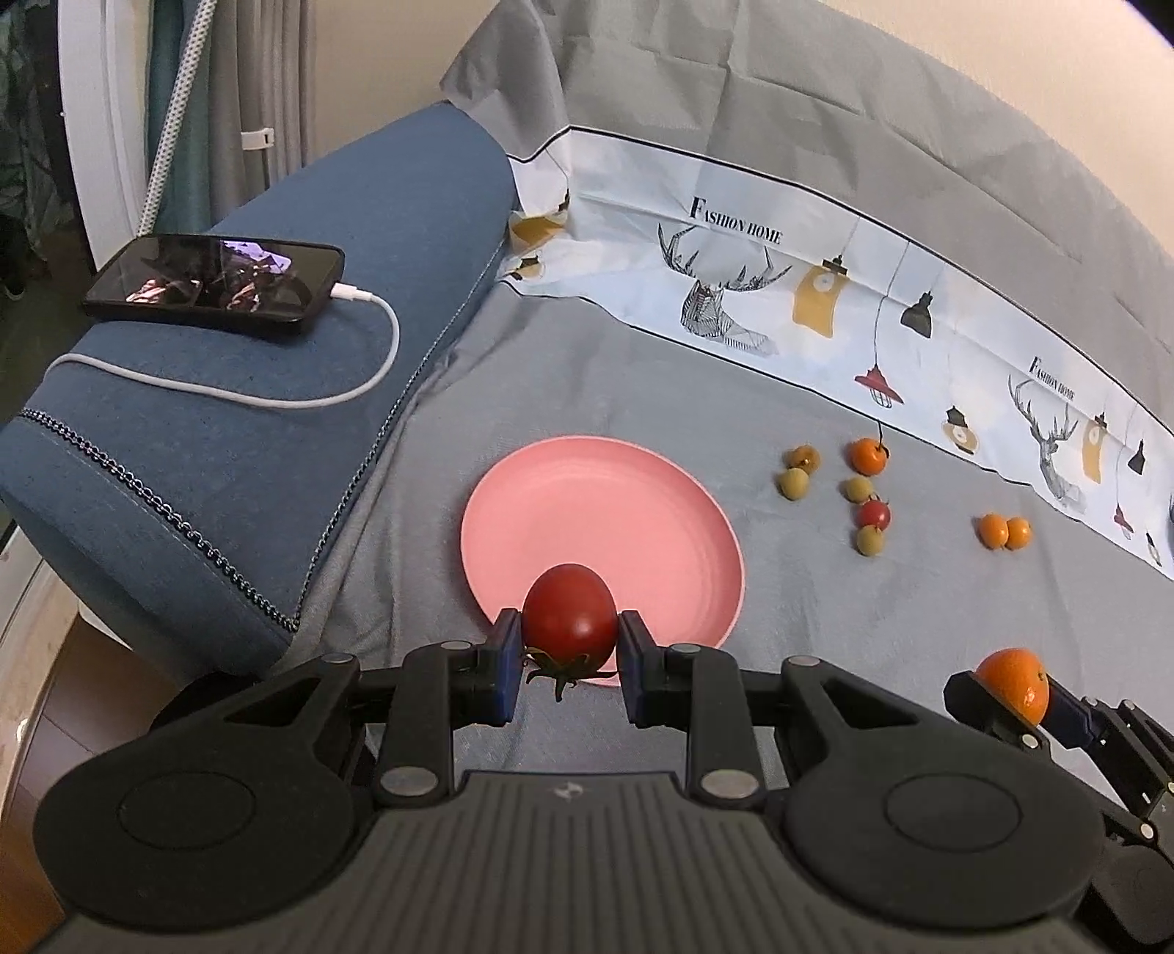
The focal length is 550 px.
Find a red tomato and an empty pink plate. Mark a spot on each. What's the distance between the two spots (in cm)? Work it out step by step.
Red tomato: pixel (569, 615), depth: about 13.5 cm
Empty pink plate: pixel (587, 500), depth: about 40.7 cm
Offset in the image plane: about 2.7 cm
Depth offset = 40.7 - 13.5 = 27.2 cm
Distance = sqrt(offset in the image plane^2 + depth offset^2) = sqrt(2.7^2 + 27.2^2) = 27.3 cm
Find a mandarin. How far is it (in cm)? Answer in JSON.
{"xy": [1015, 678], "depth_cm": 14.4}
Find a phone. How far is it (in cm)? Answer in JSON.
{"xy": [217, 282], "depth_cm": 23.8}
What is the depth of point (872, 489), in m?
0.47
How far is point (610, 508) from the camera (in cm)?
40.7
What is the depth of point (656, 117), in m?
0.54
